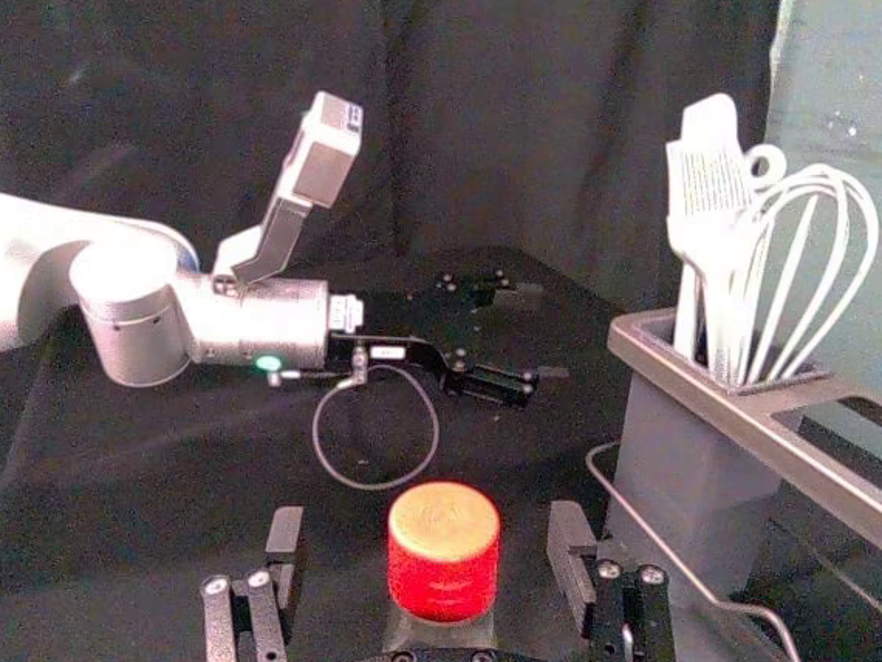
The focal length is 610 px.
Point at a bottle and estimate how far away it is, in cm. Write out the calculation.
Location: (443, 526)
Endpoints: (389, 566), (497, 569)
Apparent size = sqrt((497 - 389)**2 + (569 - 566)**2) = 108 px
True size ~ 2.8 cm
Depth = focal length * true size / apparent size = 610 * 2.8 / 108 = 15.8 cm
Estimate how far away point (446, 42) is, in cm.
73.7
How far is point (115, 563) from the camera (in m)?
0.358
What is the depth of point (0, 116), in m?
0.676
